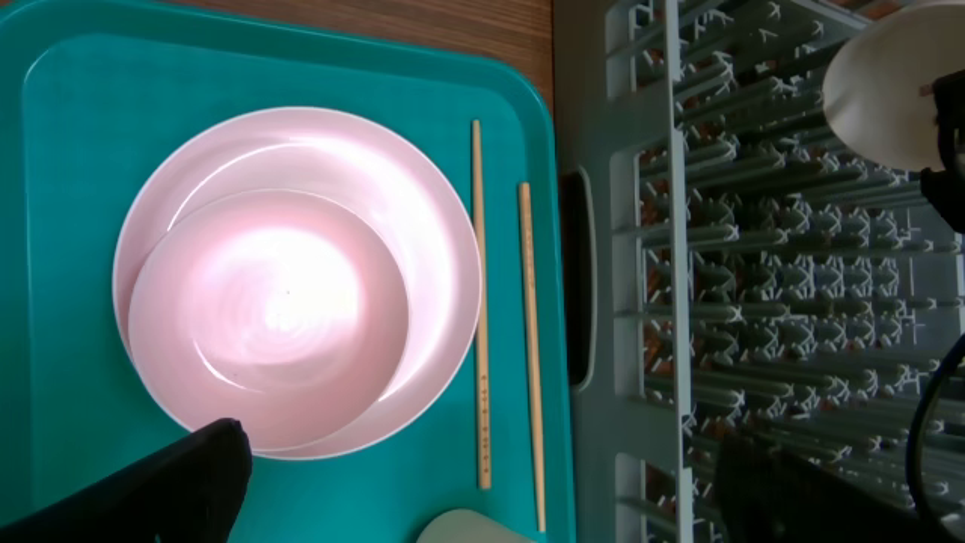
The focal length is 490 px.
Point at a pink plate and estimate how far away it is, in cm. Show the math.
Pixel: (269, 319)
Opposite edges: (140, 275), (399, 361)
Span in the image = sqrt((399 - 140)**2 + (361 - 275)**2) = 273 px
Physical span ~ 13.2 cm
Depth = focal length * physical span / span in the image = 490 * 13.2 / 273 = 23.7 cm
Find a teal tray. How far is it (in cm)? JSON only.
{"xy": [128, 73], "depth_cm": 24.2}
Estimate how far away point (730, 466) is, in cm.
9.0
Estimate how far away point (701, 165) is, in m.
0.326
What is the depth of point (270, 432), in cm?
25.2
